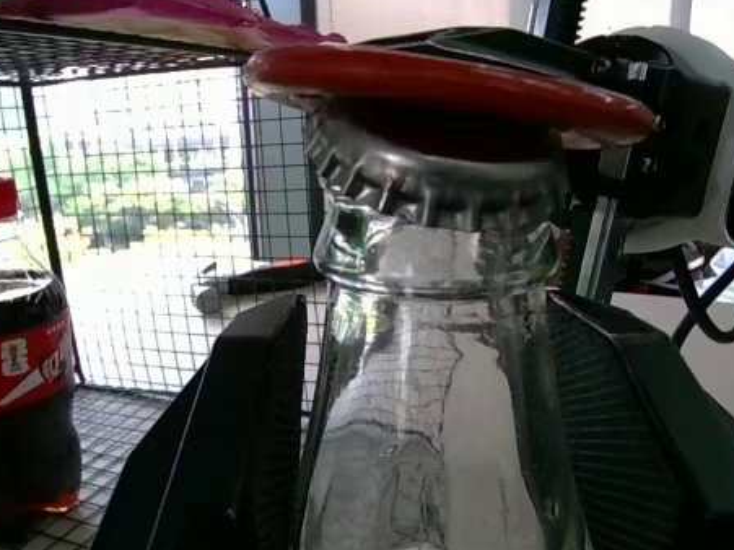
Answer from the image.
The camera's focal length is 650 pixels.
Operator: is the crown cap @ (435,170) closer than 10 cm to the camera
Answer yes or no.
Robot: yes
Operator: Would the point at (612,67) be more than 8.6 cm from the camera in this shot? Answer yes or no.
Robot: yes
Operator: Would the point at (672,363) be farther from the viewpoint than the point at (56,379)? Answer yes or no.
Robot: no
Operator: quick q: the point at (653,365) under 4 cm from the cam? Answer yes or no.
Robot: no
